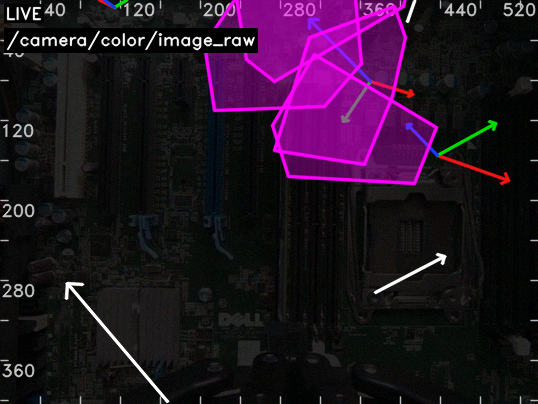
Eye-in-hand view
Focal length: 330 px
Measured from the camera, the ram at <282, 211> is 0.181 meters away.
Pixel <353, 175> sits 0.195 meters from the camera.
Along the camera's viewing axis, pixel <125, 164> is 0.195 meters out.
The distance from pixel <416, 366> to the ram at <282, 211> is 0.125 meters.
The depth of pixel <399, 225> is 0.196 meters.
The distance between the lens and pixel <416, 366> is 0.198 meters.
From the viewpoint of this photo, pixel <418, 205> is 0.196 meters away.
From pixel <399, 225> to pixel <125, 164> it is 0.166 meters.
